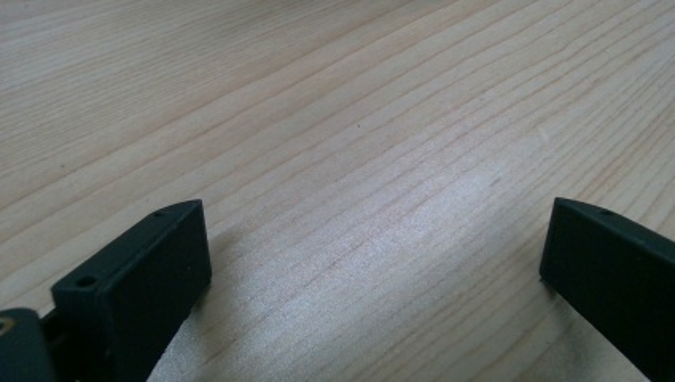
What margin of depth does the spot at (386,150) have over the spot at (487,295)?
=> approximately 2.9 centimeters
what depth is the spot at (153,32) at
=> approximately 19.3 centimeters
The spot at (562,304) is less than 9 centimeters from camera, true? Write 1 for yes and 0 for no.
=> 0
